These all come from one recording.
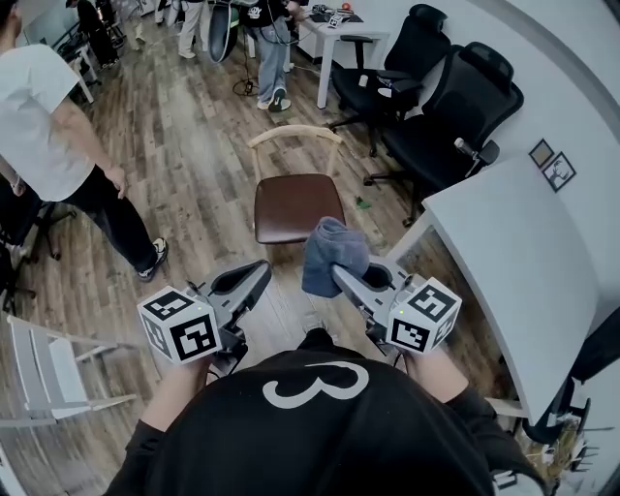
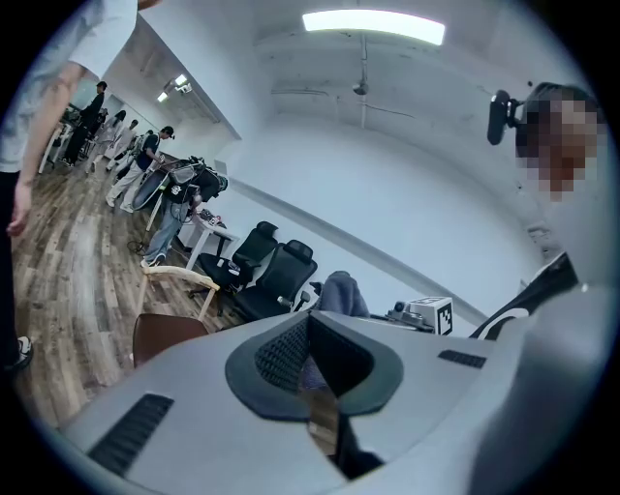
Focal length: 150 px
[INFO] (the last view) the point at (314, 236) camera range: 1.78 m
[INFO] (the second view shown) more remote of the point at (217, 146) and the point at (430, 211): the point at (217, 146)
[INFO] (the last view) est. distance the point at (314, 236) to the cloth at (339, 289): 1.61 m
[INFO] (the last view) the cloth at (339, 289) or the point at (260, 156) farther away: the point at (260, 156)
